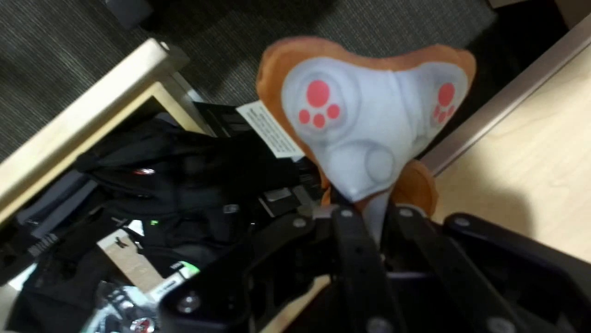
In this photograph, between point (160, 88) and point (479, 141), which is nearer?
point (479, 141)

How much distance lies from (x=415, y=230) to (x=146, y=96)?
0.28 metres

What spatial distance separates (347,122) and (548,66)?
19.9 centimetres

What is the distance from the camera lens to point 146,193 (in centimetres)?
34.6

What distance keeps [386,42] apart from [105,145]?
2.917 feet

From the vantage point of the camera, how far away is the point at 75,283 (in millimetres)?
395

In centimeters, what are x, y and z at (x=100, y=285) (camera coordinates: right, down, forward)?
(-22.7, 13.6, 39.2)

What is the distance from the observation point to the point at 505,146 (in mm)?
241

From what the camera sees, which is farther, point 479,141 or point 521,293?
point 479,141

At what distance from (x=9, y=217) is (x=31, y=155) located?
0.313ft

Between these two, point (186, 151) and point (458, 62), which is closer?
point (458, 62)

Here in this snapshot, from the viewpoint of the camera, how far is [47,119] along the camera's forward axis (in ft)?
2.95

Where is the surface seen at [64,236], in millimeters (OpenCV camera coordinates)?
(-267, 79, 389)

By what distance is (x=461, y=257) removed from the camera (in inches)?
3.75

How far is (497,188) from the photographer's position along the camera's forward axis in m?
0.25

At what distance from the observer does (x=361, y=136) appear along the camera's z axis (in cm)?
13.0

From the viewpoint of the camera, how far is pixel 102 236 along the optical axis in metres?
0.39
